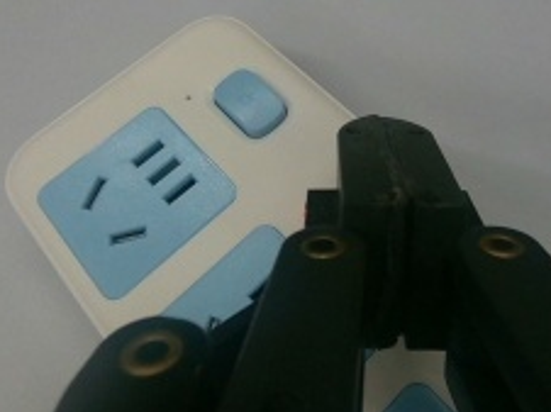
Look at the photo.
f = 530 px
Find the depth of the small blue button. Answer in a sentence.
Looking through the camera, the small blue button is about 12.6 cm away.

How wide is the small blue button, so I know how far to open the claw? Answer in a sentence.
The small blue button is roughly 1.2 cm across.

